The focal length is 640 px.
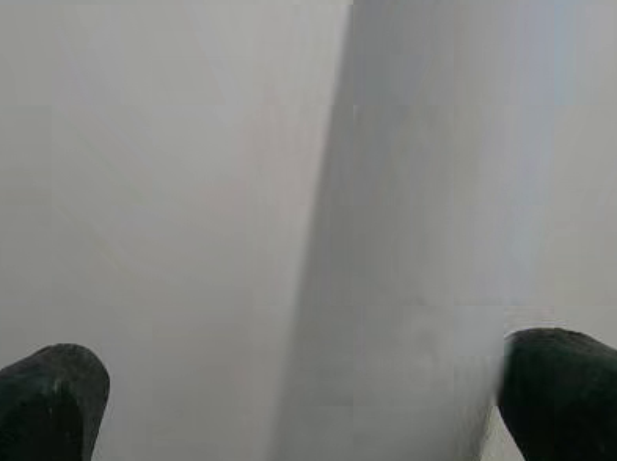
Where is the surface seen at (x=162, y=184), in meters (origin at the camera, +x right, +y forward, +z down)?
(-0.125, 0.549, -0.040)

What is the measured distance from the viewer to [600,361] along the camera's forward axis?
0.272ft

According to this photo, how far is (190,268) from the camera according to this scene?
546 millimetres

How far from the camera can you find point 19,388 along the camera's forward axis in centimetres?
7.5

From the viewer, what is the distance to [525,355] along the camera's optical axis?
0.323ft

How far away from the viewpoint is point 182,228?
21.58 inches

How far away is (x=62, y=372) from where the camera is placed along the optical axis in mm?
82

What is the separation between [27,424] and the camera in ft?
0.232

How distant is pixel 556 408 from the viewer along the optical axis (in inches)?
3.28

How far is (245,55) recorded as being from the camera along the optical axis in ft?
1.733

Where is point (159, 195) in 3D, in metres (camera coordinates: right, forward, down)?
(-0.129, 0.550, -0.030)

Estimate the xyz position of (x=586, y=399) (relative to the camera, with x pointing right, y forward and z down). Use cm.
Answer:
(3.4, 7.8, 2.1)

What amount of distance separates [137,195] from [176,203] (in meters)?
0.036
